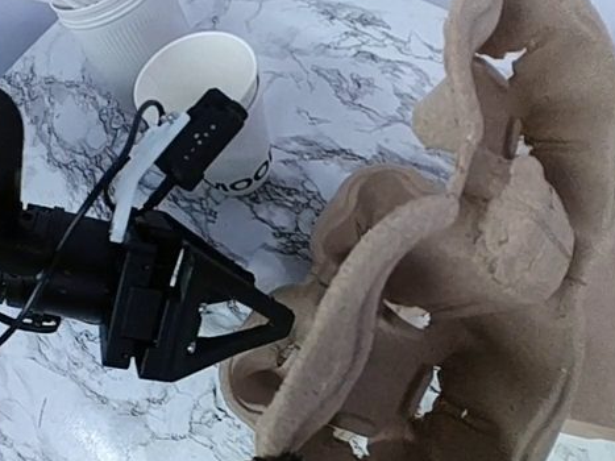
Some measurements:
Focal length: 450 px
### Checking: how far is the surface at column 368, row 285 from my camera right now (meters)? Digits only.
0.08

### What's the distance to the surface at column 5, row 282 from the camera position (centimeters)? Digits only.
18

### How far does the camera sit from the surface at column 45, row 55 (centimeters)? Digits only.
52

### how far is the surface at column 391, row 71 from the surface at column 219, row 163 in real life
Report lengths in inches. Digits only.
8

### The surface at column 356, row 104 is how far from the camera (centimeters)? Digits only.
42

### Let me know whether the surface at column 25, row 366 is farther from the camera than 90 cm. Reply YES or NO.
NO

